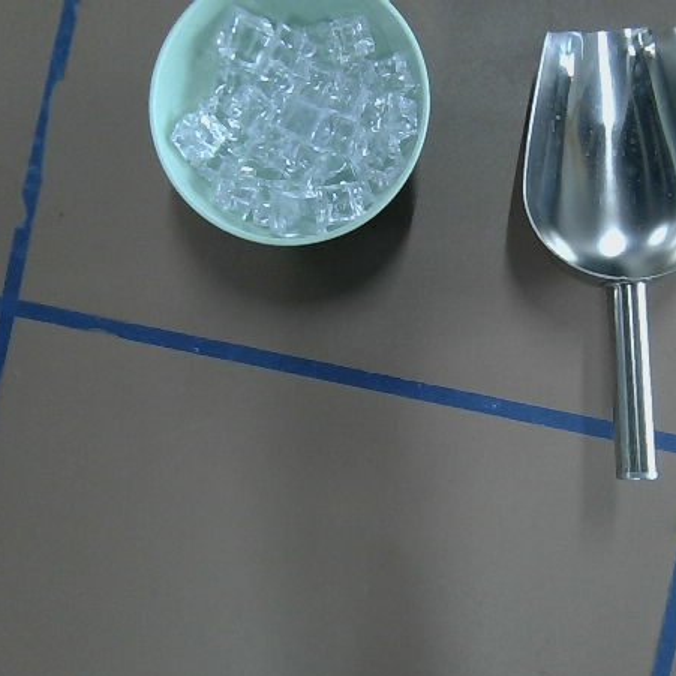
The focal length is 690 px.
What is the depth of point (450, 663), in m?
0.384
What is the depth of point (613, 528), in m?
0.380
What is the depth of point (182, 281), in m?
0.392
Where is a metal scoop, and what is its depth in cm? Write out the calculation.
Pixel: (625, 191)
Opposite edges: (624, 30), (624, 477)
Size in the image = 477 - 30 = 447 px
True size ≈ 23.6 cm
Distance = focal length · true size / size in the image = 690 · 23.6 / 447 = 36.4 cm
